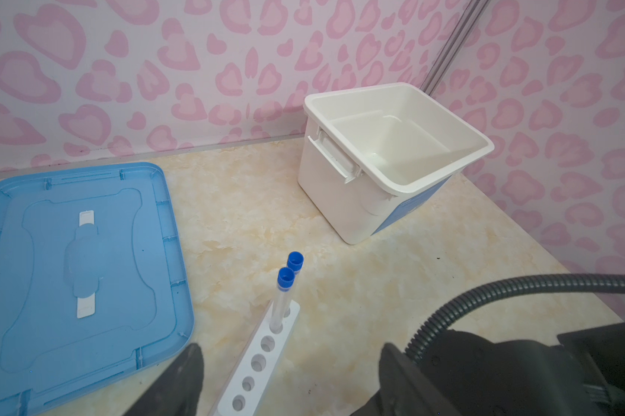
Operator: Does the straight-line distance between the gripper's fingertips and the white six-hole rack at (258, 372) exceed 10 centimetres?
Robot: Yes.
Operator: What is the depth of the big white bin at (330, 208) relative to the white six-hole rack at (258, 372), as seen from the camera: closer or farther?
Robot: Farther.
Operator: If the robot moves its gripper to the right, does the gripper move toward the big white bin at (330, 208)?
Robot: Yes.
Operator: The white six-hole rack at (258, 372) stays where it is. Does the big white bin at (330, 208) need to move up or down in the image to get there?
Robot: Down.
